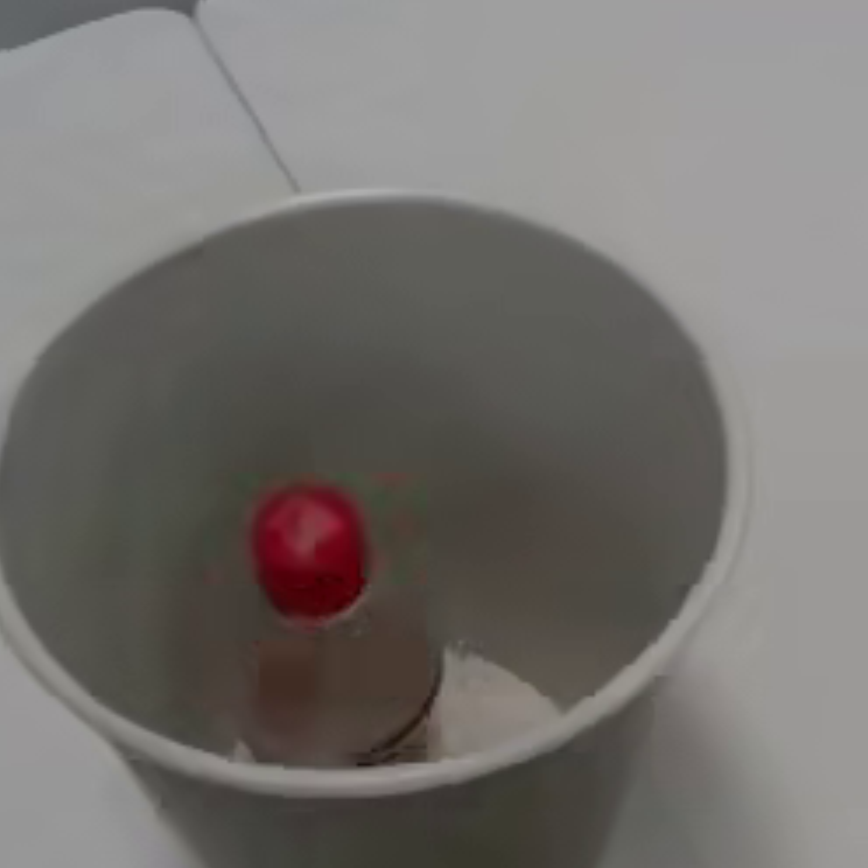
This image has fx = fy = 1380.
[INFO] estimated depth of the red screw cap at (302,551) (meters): 0.352
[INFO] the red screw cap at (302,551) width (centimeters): 2.9
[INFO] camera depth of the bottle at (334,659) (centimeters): 37.3
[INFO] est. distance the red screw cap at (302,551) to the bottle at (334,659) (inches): 1.4
